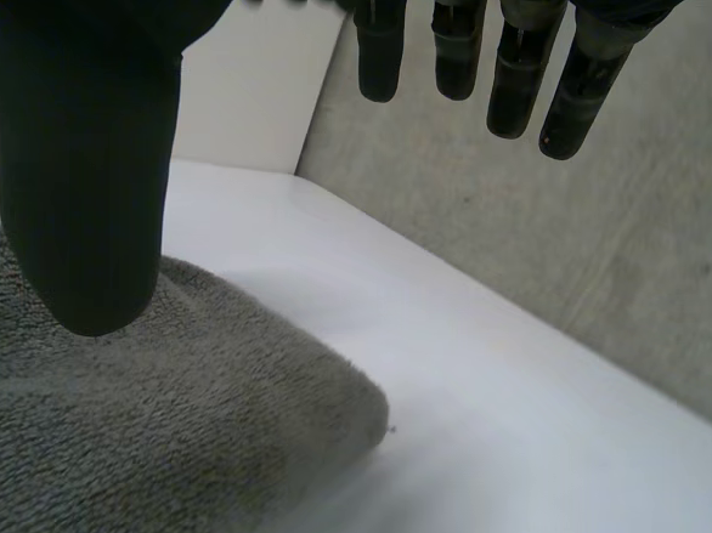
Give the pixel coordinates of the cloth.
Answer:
[160,438]

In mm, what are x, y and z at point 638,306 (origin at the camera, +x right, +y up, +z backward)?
(347, -49, -581)

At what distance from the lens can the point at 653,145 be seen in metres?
0.570

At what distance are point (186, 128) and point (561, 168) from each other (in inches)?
20.90

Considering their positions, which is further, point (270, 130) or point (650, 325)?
point (270, 130)

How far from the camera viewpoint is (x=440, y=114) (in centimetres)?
78.5

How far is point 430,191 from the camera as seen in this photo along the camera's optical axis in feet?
2.611

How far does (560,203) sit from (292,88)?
1.469 feet

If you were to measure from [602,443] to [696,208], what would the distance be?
1.062 ft

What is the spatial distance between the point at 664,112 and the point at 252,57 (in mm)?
552

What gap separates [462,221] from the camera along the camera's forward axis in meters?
0.752

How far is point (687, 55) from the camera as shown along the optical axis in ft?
1.788

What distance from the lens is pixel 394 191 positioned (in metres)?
0.846

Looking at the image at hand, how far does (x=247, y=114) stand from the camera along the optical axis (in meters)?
0.745

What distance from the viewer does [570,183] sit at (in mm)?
638

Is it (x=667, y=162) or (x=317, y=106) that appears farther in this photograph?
(x=317, y=106)

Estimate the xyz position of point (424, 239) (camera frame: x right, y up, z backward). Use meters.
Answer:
(0.115, 0.045, -0.802)
